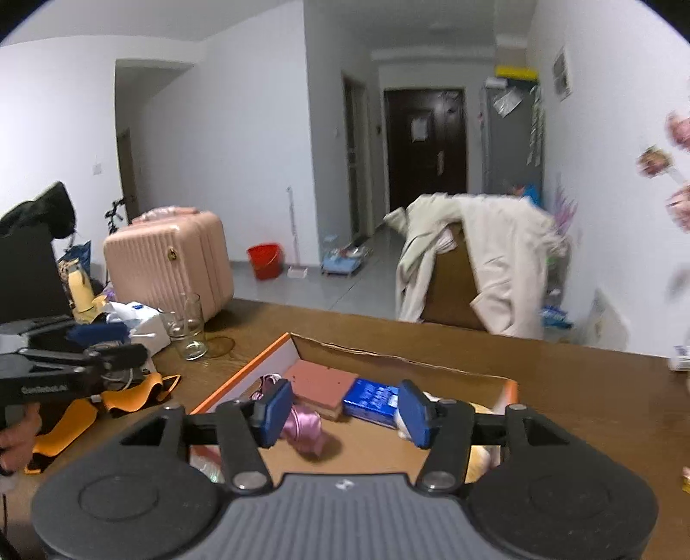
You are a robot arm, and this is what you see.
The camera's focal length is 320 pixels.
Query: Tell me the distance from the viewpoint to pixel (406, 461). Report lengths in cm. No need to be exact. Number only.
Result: 34
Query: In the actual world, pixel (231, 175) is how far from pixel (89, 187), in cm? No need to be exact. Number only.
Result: 143
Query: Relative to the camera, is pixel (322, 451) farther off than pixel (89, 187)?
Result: no
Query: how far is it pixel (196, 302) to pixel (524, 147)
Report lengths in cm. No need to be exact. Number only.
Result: 279
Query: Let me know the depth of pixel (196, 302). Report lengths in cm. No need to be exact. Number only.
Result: 58
